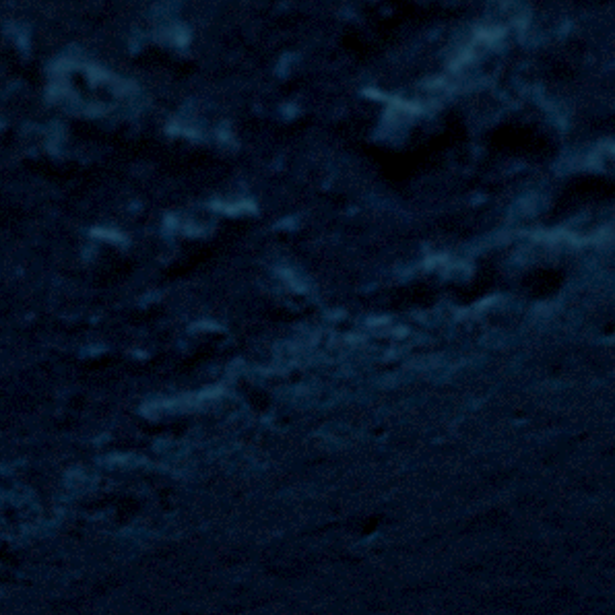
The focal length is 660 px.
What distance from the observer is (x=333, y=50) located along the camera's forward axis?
0.94ft

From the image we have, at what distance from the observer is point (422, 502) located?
1.24 feet

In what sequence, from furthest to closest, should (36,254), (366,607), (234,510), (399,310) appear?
(366,607) → (234,510) → (399,310) → (36,254)

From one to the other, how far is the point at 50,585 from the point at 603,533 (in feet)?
1.10

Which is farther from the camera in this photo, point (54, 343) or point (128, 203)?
point (54, 343)

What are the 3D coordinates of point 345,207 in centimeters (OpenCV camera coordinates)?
(2, -5, 31)

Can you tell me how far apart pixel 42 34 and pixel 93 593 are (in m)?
0.31

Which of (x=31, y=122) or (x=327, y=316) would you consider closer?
(x=31, y=122)

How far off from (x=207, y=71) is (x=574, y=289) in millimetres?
206

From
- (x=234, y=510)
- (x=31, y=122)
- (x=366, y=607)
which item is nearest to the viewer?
(x=31, y=122)

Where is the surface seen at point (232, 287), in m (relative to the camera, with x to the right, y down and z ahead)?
(-0.04, -0.01, 0.32)

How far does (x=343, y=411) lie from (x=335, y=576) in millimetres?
116

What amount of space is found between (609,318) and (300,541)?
210 mm

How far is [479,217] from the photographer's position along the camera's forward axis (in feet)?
1.05

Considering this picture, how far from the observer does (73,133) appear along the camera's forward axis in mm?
290

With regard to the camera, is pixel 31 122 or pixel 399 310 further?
pixel 399 310

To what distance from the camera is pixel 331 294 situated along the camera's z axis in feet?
1.08

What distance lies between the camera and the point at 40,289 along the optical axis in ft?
1.03

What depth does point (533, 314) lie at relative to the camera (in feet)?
1.12

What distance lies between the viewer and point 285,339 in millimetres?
335

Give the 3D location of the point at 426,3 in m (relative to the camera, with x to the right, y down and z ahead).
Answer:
(0.05, -0.13, 0.28)

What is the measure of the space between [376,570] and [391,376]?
0.13 m

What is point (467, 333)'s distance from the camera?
34 centimetres
